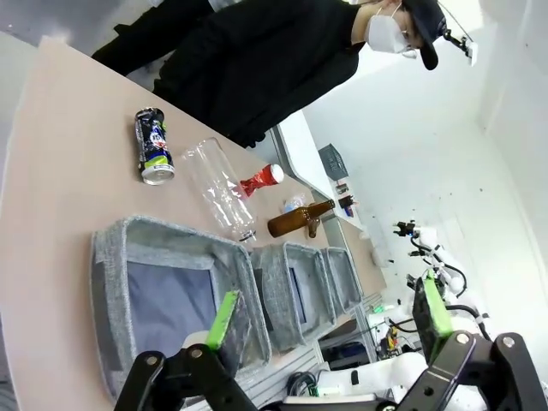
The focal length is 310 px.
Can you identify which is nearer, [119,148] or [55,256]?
[55,256]

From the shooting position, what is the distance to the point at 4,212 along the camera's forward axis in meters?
0.259

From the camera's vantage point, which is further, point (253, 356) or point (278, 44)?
point (278, 44)

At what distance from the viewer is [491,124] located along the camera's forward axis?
8.922 ft

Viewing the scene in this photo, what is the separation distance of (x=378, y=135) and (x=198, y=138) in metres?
2.644

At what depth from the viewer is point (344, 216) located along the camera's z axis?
91.08 inches

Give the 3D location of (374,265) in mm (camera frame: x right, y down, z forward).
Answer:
(895, 488, 2638)

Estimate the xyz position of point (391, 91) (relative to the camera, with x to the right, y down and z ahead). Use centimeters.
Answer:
(100.9, -101.9, 239.9)

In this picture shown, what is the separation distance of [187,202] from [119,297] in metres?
0.310

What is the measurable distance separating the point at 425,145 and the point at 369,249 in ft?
4.884

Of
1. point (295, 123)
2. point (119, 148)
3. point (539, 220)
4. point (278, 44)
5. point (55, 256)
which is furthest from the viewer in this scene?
point (539, 220)

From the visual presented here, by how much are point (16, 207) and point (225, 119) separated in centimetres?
67.8

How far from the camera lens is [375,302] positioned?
2364mm

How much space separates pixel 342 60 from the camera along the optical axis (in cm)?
81.5

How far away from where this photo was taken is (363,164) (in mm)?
3486

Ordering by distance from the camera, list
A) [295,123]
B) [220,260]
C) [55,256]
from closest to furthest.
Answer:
[55,256], [220,260], [295,123]

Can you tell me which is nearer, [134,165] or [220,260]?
[134,165]

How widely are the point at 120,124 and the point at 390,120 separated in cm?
275.6

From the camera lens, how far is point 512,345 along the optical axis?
0.244 feet

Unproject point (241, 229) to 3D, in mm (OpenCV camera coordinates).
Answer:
(-77, 46, 722)

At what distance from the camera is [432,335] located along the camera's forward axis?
0.325 feet

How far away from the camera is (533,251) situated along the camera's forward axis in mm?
2377

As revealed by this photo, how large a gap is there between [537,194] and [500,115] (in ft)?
2.961
